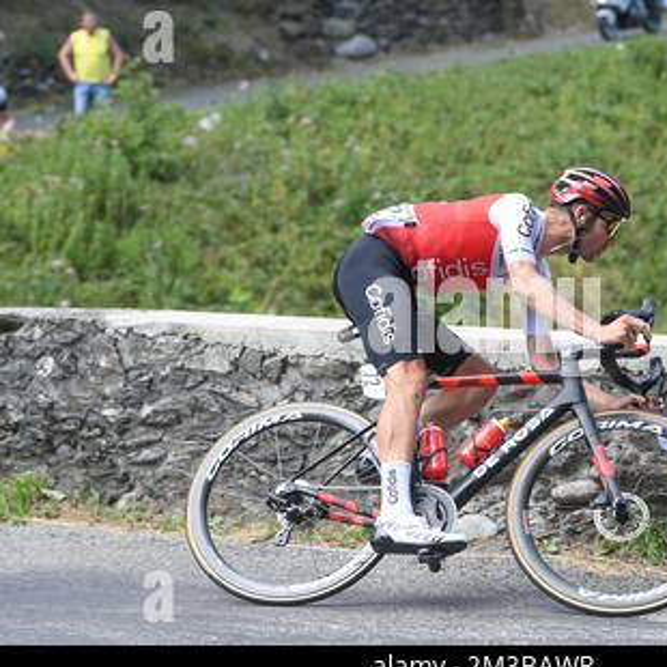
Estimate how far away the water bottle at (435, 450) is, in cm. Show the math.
Edge pixels: (431, 424), (436, 482)
Actual span ≈ 20.3 cm
Apparent span = √((436 - 431)² + (482 - 424)²) = 58 px
Focal length ≈ 4180 px
Depth = focal length · actual span / apparent span = 4180 · 20.3 / 58 = 1463.0 cm
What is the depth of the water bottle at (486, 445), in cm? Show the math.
Edge pixels: (461, 463), (508, 417)
Actual span ≈ 23.2 cm
Apparent span = √((508 - 461)² + (463 - 417)²) = 66 px
Depth = focal length · actual span / apparent span = 4180 · 23.2 / 66 = 1469.3 cm
